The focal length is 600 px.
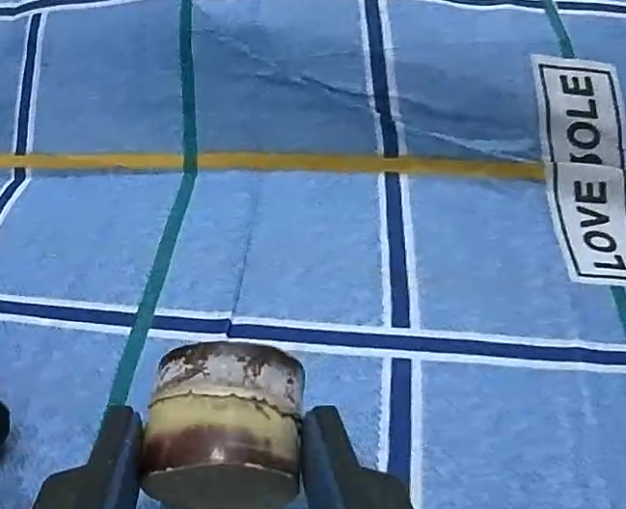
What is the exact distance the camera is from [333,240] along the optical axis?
197 mm

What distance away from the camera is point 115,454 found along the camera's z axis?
9.6 cm

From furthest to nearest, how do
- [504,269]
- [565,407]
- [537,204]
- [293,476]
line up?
[537,204] → [504,269] → [565,407] → [293,476]

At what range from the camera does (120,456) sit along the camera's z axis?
9.6cm

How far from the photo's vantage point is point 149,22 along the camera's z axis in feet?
0.747

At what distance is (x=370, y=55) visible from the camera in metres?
0.215

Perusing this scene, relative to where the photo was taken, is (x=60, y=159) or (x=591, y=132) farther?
(x=60, y=159)

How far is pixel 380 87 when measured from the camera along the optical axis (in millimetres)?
216

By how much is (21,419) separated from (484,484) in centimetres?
12.5

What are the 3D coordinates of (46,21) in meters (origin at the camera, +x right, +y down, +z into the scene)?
(-0.118, -0.109, 0.237)

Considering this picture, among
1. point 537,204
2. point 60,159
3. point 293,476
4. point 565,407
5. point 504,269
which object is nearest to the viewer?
point 293,476

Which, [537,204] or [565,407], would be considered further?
[537,204]

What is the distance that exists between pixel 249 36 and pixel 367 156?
66mm

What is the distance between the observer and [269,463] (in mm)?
106

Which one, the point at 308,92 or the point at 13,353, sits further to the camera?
the point at 308,92

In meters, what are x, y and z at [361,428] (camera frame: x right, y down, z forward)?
(0.013, 0.044, 0.147)

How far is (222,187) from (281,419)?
12.3 centimetres

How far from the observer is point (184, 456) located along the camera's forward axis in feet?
0.338

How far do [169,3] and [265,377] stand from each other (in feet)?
0.585

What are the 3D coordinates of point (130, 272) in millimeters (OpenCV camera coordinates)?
(-60, 6, 188)

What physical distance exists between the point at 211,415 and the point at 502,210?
139mm

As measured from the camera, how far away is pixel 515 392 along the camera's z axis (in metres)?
0.154

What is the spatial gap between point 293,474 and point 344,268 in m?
0.089
